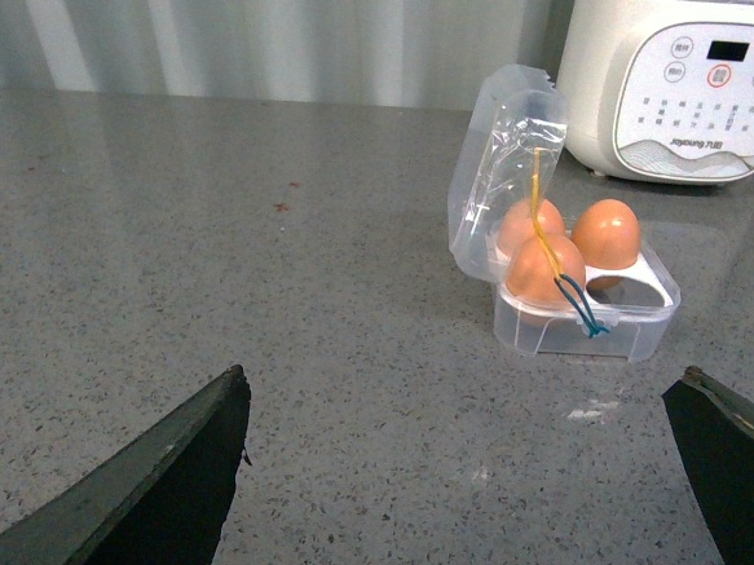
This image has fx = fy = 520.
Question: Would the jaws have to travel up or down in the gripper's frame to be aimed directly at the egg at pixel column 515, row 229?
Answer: You'd move down.

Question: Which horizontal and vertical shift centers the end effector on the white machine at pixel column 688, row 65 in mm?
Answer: 217 mm right and 10 mm up.

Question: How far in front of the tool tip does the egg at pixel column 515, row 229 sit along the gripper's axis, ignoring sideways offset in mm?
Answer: 163 mm.

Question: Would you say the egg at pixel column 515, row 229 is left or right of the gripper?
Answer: Right.

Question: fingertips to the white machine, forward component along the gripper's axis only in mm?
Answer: I'd say 371 mm.

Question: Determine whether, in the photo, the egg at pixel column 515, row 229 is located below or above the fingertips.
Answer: The egg at pixel column 515, row 229 appears above the fingertips in the photo.

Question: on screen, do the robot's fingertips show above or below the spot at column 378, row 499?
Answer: The robot's fingertips appear above the spot at column 378, row 499 in the picture.

